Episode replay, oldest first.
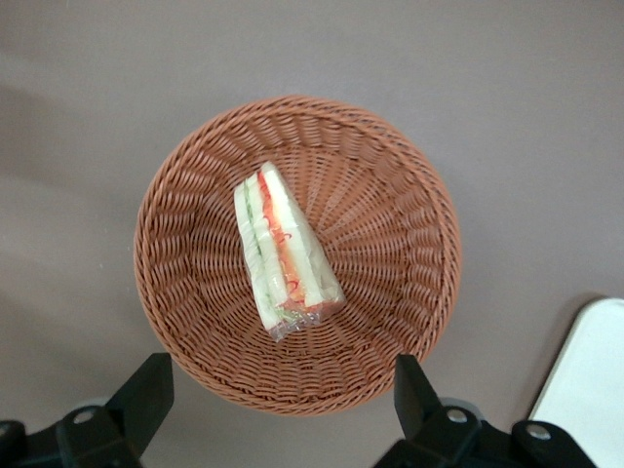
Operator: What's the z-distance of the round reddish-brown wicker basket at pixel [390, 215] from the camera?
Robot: The round reddish-brown wicker basket at pixel [390, 215] sits about 14.6 in away.
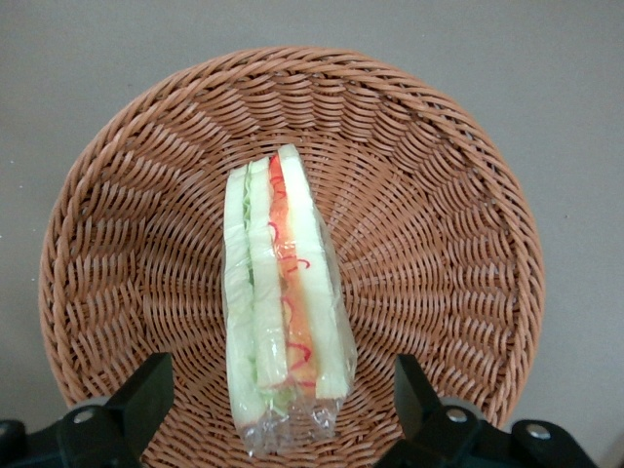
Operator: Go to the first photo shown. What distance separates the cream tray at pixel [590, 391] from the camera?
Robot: It's 16.1 in away.
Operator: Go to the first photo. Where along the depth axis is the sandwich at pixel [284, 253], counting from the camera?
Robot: That's 11.2 in.
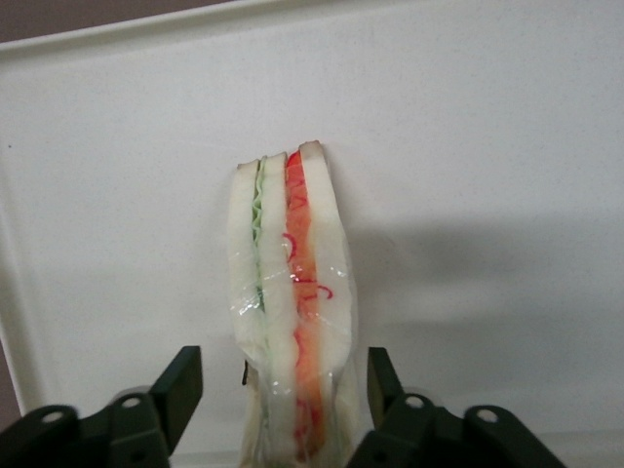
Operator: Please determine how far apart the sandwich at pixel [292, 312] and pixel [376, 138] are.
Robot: 4.1 in
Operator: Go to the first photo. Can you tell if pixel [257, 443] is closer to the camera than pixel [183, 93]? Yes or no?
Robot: no
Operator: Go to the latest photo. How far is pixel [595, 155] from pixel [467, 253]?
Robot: ~3.1 in
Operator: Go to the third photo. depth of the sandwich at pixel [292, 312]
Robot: It's about 5.5 in away.
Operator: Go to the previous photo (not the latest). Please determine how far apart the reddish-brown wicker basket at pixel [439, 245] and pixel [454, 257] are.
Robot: It's about 0.5 in.
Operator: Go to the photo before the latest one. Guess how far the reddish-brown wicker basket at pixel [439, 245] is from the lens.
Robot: I'd estimate 10.3 in.
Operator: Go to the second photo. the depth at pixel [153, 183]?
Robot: I'd estimate 9.4 in.
